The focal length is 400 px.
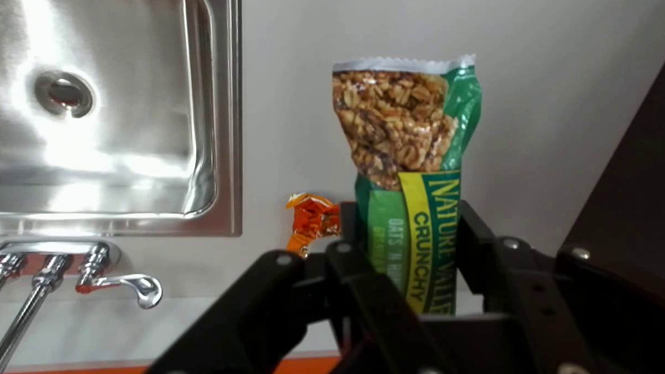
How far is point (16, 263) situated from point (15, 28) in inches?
11.45

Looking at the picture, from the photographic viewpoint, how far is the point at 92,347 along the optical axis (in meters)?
0.540

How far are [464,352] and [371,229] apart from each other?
0.208ft

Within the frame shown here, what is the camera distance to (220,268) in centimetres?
60.1

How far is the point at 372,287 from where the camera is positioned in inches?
3.83

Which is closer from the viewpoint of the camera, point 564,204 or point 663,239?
point 663,239

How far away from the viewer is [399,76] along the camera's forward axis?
0.136 metres

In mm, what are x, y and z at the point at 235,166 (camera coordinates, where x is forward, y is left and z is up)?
(507, 123, 27)

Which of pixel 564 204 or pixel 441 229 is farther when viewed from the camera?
pixel 564 204

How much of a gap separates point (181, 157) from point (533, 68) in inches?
19.45

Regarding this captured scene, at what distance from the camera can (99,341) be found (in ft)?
1.799

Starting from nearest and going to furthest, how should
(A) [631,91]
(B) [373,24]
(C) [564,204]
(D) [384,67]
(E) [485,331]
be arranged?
(E) [485,331]
(D) [384,67]
(B) [373,24]
(A) [631,91]
(C) [564,204]

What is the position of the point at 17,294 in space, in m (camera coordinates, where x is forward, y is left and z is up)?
(0.568, 0.445, -0.152)

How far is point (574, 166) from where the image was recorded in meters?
0.583

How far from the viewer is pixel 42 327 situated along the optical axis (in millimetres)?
553

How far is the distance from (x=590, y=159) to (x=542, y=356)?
2.004ft

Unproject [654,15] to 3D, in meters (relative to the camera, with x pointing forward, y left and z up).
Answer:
(0.474, -0.381, 0.203)

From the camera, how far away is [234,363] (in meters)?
0.082

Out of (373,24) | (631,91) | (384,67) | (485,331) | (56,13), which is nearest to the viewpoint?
(485,331)

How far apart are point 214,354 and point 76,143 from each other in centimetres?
60.7

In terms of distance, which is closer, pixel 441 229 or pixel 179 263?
pixel 441 229

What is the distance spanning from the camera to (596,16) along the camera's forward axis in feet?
1.524

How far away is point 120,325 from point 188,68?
373 millimetres
